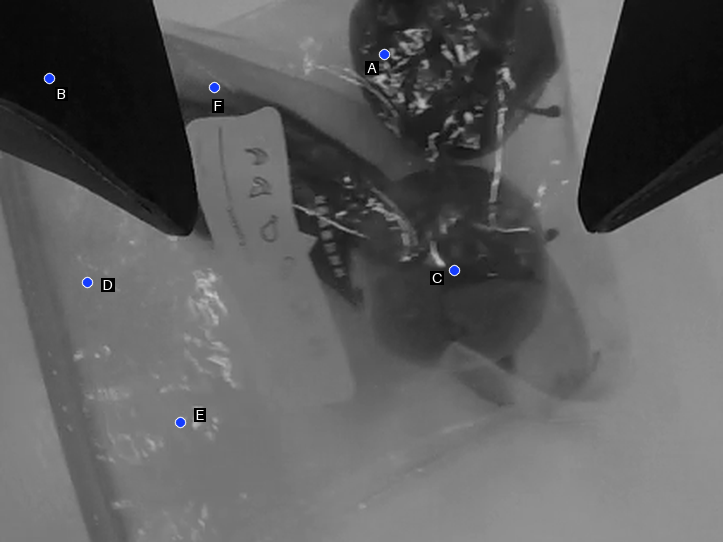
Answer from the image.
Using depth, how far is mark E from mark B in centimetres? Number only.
24.4
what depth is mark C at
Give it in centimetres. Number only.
23.2
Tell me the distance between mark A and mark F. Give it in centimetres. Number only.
8.1
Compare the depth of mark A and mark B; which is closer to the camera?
mark B
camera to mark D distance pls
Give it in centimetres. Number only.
31.3
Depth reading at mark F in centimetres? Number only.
30.4
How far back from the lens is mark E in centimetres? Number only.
30.9
